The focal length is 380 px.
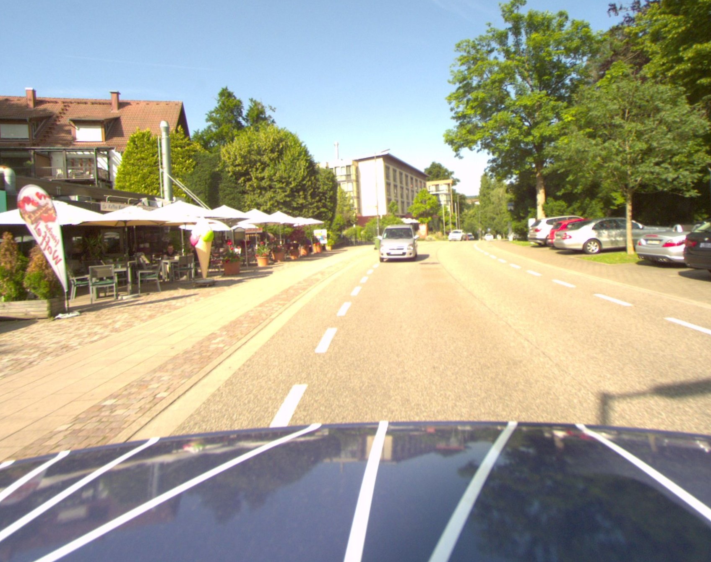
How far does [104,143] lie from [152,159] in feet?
32.5

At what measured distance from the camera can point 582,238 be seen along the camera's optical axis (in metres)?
14.7

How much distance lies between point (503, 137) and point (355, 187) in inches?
1724

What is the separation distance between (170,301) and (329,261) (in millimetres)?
9950

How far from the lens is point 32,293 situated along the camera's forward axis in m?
7.95

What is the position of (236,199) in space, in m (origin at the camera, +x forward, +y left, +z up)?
(29.51, 8.99, 6.27)

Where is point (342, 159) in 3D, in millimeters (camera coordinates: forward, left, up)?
(70408, 2265, 23042)

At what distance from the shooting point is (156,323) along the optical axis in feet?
26.1

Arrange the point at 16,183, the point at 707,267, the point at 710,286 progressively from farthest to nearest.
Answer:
1. the point at 16,183
2. the point at 710,286
3. the point at 707,267

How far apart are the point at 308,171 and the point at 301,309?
2464 centimetres

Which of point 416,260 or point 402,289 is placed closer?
point 402,289

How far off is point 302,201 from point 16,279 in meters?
23.1

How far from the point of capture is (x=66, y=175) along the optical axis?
103 feet

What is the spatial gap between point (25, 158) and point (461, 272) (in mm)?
38044

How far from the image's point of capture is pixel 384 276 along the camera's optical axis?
12.9 m

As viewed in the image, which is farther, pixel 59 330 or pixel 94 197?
pixel 94 197

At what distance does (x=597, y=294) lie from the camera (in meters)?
8.45

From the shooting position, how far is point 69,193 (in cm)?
1878

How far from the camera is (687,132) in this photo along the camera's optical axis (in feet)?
33.0

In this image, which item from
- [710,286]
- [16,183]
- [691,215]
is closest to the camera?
[710,286]

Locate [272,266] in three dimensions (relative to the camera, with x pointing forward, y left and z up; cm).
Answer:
(1865, 386, 76)

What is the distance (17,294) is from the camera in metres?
8.30

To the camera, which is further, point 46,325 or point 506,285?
point 506,285
